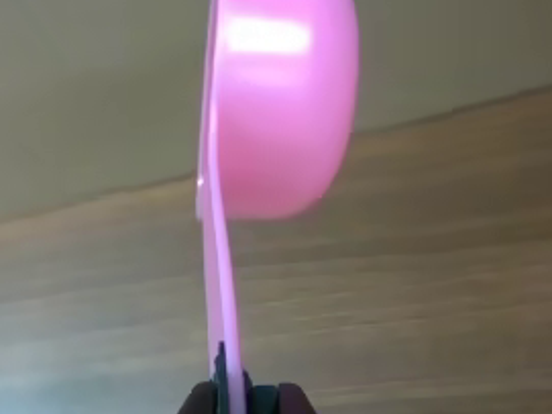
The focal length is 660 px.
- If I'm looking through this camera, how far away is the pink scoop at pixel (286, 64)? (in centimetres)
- 11.8cm.
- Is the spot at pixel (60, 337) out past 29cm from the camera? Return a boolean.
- True
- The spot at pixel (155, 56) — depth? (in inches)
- 18.9in.
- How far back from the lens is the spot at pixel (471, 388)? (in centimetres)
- 43.9cm.
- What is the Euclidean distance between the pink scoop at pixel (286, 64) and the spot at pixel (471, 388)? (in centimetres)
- 37.3cm.
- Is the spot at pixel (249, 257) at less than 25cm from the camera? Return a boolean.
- False
